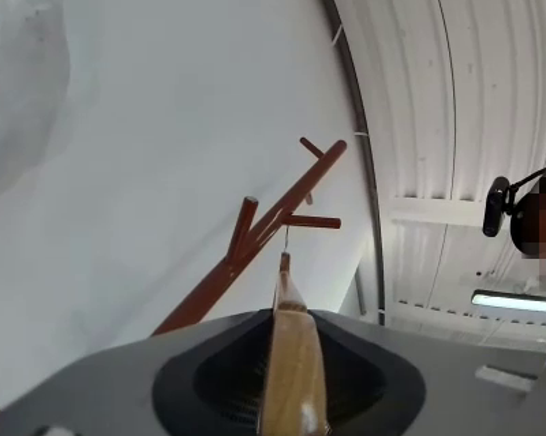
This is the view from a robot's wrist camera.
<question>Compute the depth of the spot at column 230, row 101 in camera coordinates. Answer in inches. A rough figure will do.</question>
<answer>In this image, the depth of the spot at column 230, row 101 is roughly 23 in.</answer>
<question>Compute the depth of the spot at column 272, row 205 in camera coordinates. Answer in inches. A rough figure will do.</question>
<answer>In this image, the depth of the spot at column 272, row 205 is roughly 30 in.</answer>
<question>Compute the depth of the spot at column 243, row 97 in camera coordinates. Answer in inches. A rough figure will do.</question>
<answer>In this image, the depth of the spot at column 243, row 97 is roughly 24 in.</answer>
